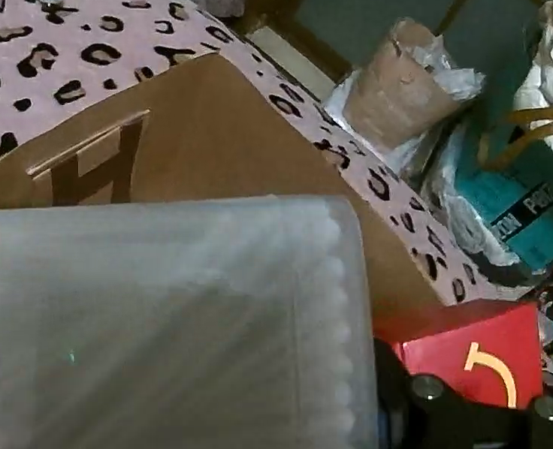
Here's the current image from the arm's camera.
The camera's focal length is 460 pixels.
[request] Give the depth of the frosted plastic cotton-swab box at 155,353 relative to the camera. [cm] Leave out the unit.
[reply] 7.4
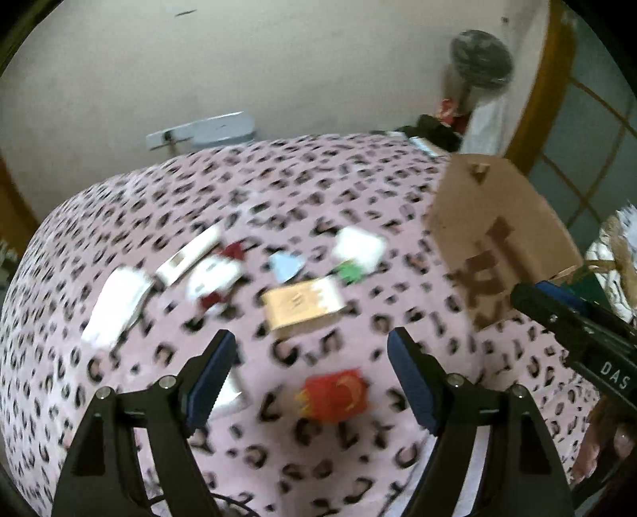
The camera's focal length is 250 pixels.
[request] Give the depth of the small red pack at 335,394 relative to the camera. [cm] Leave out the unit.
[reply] 21.7
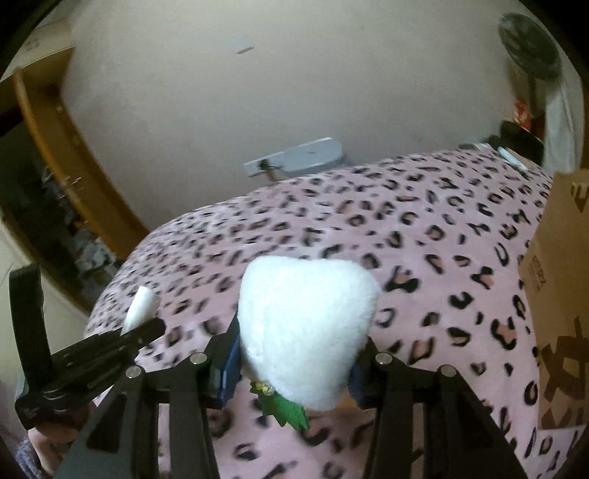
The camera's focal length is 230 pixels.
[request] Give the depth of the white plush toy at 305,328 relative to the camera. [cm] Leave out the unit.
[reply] 8.0
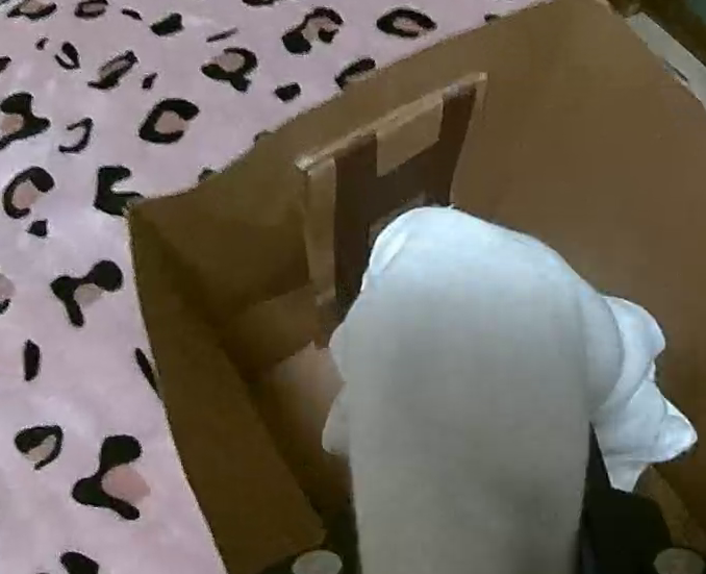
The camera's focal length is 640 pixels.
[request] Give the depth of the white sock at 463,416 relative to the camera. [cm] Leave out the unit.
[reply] 9.1
